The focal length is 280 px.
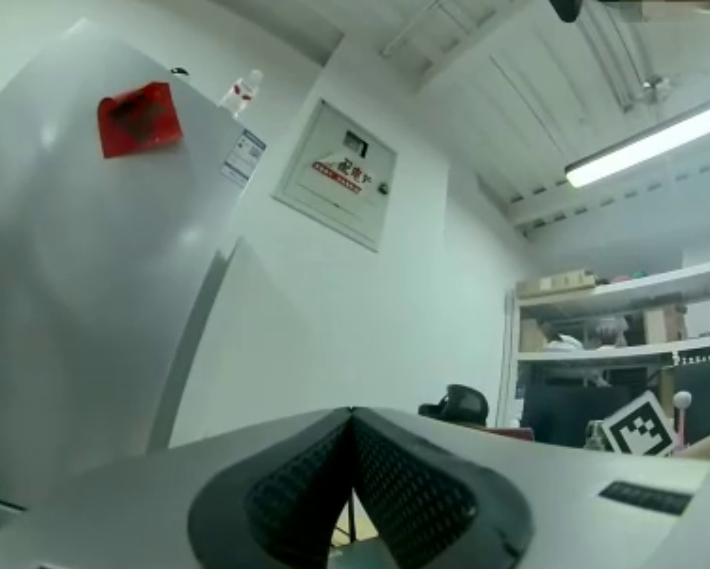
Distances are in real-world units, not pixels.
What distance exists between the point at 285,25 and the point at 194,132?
154.7 cm

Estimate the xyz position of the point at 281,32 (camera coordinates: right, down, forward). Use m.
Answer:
(-0.440, -1.496, 1.299)

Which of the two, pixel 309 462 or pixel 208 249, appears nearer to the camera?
pixel 309 462

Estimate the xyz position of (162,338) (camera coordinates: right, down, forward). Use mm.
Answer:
(-330, 97, 435)

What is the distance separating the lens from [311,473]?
8.2cm

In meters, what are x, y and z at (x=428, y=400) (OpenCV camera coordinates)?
(0.394, 0.628, 1.464)

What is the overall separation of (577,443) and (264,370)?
162.4 cm

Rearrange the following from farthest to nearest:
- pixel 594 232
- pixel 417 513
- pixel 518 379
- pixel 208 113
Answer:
pixel 594 232 → pixel 518 379 → pixel 208 113 → pixel 417 513

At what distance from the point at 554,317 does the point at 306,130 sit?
7.790 ft

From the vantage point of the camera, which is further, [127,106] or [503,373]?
[503,373]

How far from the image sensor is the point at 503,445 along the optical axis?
7.8 cm

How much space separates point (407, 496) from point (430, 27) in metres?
1.954

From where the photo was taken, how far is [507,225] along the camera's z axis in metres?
2.398

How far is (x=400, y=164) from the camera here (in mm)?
1319

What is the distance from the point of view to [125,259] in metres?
0.392

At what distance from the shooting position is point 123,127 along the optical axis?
368 millimetres

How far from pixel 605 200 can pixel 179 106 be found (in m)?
3.130

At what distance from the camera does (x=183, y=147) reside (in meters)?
0.459

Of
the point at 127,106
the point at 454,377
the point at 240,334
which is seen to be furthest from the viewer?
the point at 454,377

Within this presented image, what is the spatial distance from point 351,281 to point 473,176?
174.6 cm

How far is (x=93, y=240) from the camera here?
354 mm

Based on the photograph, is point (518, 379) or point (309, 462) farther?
point (518, 379)

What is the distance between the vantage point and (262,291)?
86.7 cm
